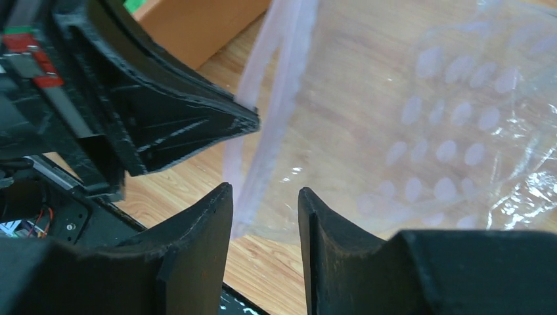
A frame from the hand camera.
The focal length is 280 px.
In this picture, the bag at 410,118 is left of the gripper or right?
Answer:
right
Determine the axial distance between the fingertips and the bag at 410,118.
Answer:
17.3 centimeters
